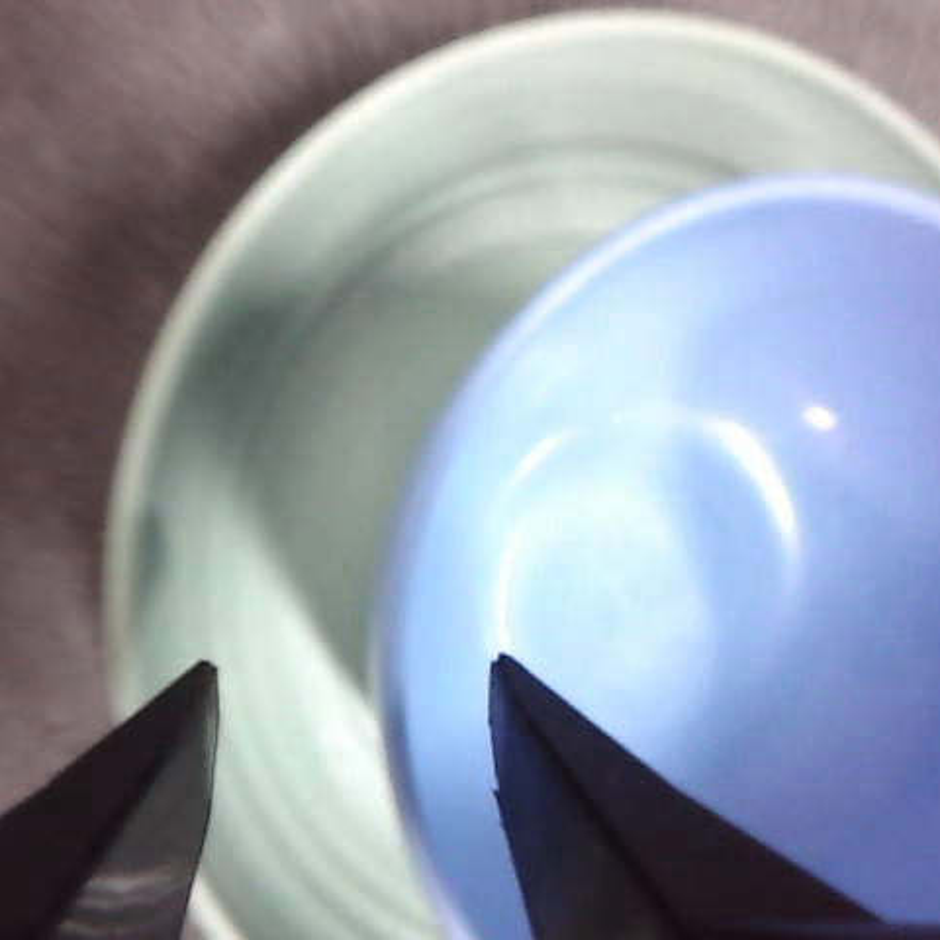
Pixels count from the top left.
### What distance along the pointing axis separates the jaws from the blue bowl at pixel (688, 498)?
Still 6.2 centimeters.

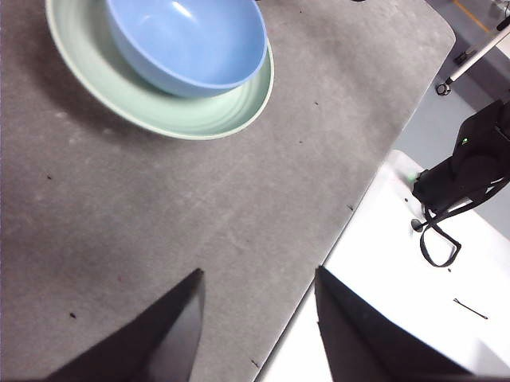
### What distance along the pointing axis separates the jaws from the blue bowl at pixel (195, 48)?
Still 33.8 centimeters.

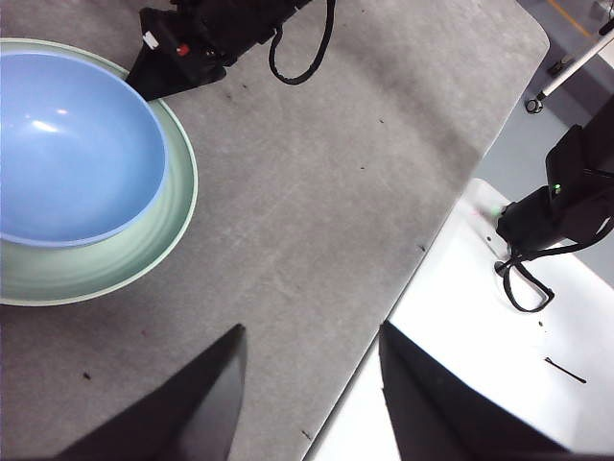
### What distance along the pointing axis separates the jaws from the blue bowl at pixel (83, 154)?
Still 22.3 centimeters.

